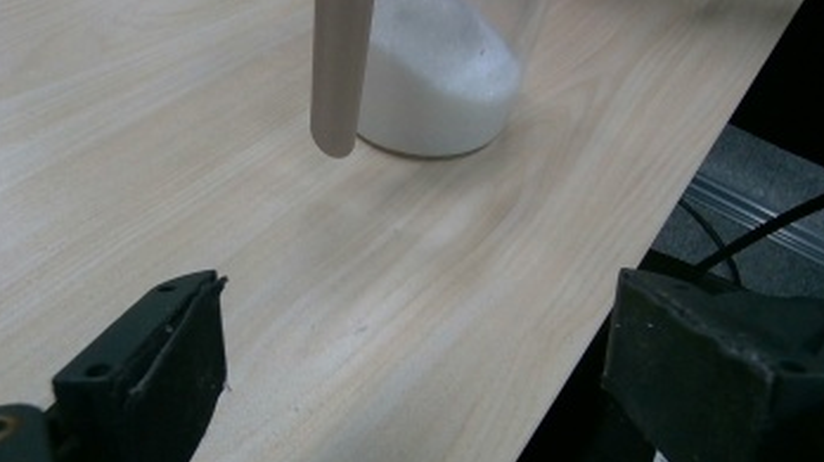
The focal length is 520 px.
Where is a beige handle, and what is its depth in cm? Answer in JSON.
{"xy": [337, 29], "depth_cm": 14.4}
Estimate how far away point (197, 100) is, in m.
0.225
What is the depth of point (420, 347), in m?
0.164
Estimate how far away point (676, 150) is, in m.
0.234
